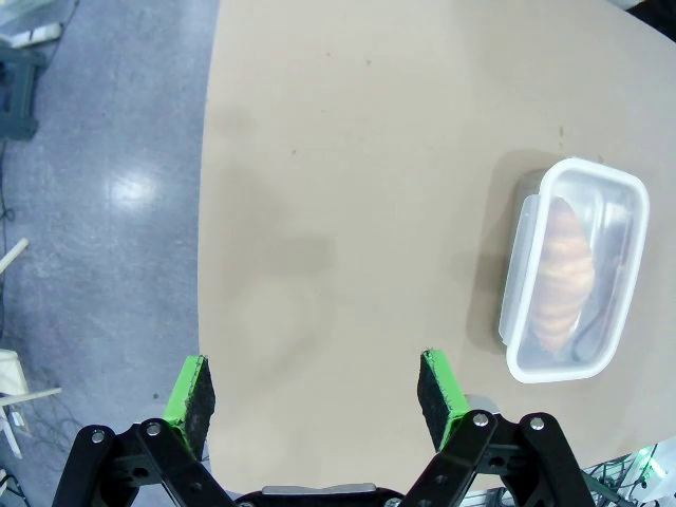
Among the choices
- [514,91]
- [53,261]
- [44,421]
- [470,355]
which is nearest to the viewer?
[514,91]

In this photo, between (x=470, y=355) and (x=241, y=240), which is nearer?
(x=241, y=240)

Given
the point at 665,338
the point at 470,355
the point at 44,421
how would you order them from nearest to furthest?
the point at 470,355 < the point at 665,338 < the point at 44,421

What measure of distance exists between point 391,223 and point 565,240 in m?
0.18

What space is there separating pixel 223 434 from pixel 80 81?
49.48 inches

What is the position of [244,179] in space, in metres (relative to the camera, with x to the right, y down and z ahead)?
(-0.075, -0.064, 0.298)

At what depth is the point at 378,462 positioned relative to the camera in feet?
1.24

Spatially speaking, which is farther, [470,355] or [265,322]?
[470,355]

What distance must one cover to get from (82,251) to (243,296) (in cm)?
114.4

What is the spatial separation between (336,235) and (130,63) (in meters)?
1.13

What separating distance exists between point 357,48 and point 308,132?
0.08m

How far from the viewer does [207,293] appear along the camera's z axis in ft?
1.05

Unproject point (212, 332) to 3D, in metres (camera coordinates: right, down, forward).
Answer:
(-0.113, 0.066, 0.329)

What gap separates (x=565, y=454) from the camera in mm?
76

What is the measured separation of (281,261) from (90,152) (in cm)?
112.9

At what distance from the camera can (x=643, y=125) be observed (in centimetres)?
30.4

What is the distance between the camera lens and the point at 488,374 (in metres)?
0.36

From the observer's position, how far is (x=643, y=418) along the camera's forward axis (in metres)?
0.41

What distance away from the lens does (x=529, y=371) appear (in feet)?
0.98

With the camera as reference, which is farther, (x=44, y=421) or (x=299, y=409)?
(x=44, y=421)

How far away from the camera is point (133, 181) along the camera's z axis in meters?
1.09

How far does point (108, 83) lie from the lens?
1.00 metres

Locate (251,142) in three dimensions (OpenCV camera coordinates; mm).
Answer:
(-69, -93, 292)
